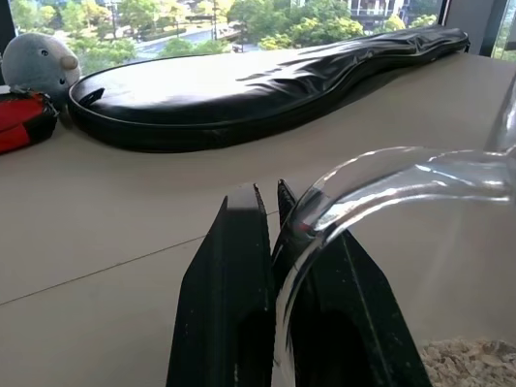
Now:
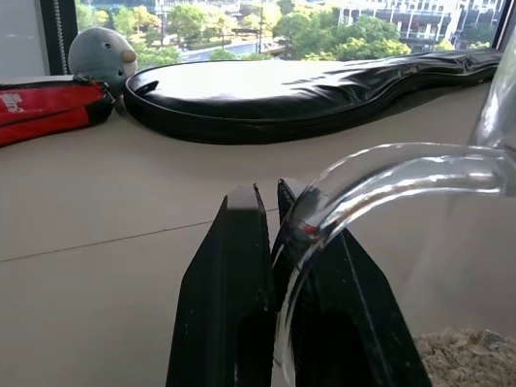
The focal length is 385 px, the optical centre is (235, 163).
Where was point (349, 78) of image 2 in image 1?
[305, 68]
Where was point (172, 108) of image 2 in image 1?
[121, 118]
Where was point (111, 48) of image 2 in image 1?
[49, 56]
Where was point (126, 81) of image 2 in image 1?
[69, 90]
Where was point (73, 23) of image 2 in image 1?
[9, 24]
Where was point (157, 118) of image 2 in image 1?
[105, 130]
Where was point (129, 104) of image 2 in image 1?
[74, 115]
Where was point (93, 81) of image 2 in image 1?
[32, 93]
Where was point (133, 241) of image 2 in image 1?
[84, 284]
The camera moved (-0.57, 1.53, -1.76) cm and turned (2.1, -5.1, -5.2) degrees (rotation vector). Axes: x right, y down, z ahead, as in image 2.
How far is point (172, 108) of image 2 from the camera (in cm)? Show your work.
In image 1: (121, 118)
Lens distortion: small
With the camera's turn undone = (121, 118) rotated by (-2.1, 5.1, 5.2) degrees = (162, 125)
Parallax in y = 125 - 108 = 17 px
Pixels from centre = 125 - 163 = -38 px
Depth = (focal length * move down - pixels from centre * move ahead) / parallax = (385 * 1.53 - (-38) * (-1.76)) / 17 = (589.05 - 66.88) / 17 = 522.17 / 17 = 30.7 cm
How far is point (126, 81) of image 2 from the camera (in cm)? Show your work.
In image 1: (69, 90)
Lens distortion: small
With the camera's turn undone = (69, 90) rotated by (-2.1, 5.1, 5.2) degrees = (115, 94)
Parallax in y = 94 - 81 = 13 px
Pixels from centre = 94 - 163 = -69 px
Depth = (focal length * move down - pixels from centre * move ahead) / parallax = (385 * 1.53 - (-69) * (-1.76)) / 13 = (589.05 - 121.44) / 13 = 467.61 / 13 = 36.0 cm
